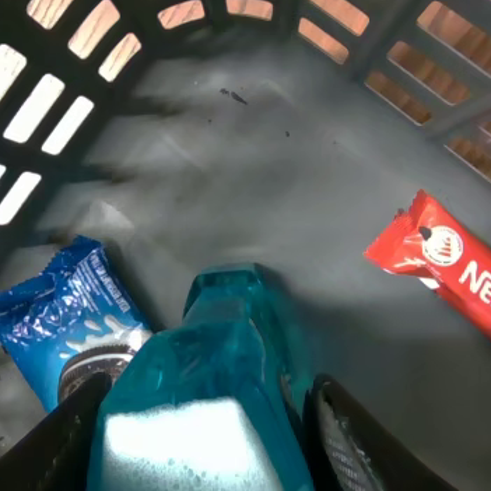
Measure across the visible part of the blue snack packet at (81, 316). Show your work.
True size ≈ 5.5 cm
Edges: (14, 359), (125, 289)
Size in pixels = √((125 - 14)² + (359 - 289)²) = 131 px
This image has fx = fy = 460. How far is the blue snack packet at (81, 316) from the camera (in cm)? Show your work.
Depth = focal length × true size / size in pixels = 460 × 5.5 / 131 = 19.3 cm
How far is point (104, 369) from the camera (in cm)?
18.2
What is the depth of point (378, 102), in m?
0.172
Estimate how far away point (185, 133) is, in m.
0.190
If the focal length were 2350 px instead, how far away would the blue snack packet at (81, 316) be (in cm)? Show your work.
Depth = focal length × true size / size in pixels = 2350 × 5.5 / 131 = 98.7 cm
